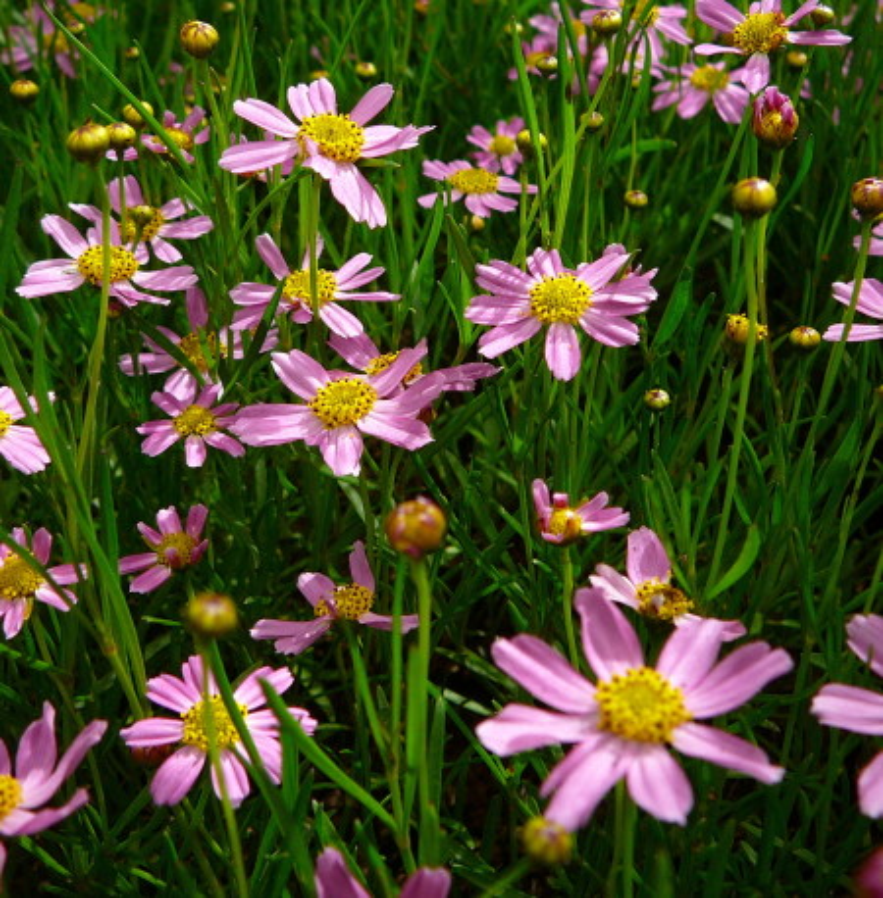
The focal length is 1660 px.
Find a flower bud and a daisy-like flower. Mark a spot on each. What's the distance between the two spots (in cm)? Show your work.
Flower bud: at (416, 526), depth ~ 12.7 cm
Daisy-like flower: at (630, 710), depth ~ 13.3 cm
Difference across the image ~ 2.3 cm
Depth difference = 13.3 - 12.7 = 0.6 cm
Straight-line distance = sqrt(difference across the image**2 + depth difference**2) = sqrt(2.3**2 + 0.6**2) = 2.4 cm
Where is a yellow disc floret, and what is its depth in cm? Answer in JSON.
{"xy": [640, 706], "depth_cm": 13.3}
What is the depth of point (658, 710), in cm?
13.3
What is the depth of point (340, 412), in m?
0.17
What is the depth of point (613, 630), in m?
0.14
